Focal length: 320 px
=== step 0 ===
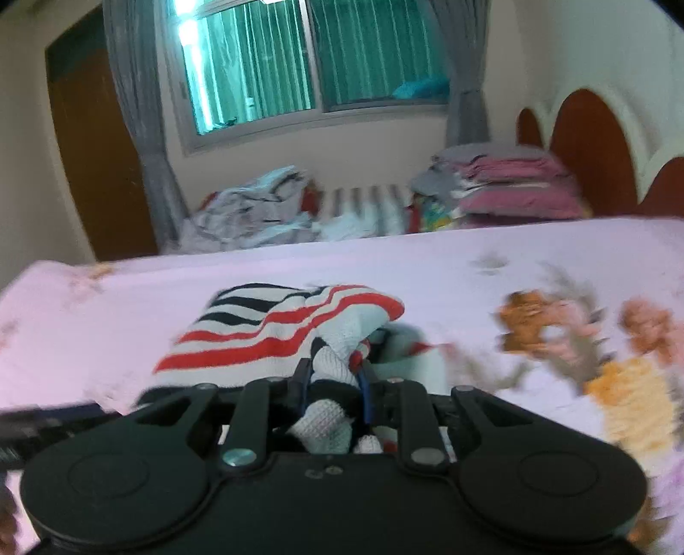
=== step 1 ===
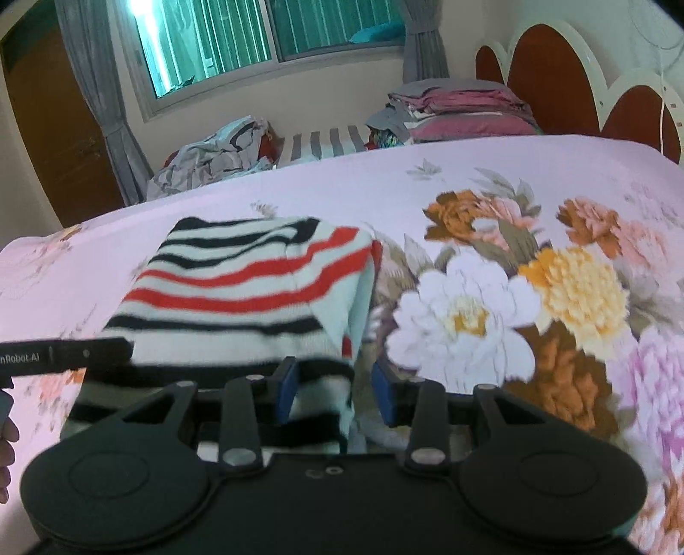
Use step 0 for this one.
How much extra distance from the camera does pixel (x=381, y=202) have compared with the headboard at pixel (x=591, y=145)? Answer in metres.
0.61
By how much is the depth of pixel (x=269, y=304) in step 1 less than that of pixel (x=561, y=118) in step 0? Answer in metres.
0.82
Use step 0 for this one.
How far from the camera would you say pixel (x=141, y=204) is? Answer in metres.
1.72
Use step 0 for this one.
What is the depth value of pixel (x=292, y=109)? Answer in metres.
1.65
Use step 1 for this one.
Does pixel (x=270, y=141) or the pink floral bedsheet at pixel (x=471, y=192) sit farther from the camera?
pixel (x=270, y=141)
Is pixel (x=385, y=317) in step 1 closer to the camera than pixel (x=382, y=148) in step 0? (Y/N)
Y
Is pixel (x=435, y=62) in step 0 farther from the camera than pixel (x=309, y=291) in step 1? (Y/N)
Y
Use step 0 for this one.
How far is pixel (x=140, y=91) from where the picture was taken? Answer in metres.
1.31
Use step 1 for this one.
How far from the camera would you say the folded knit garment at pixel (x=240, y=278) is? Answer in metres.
0.25
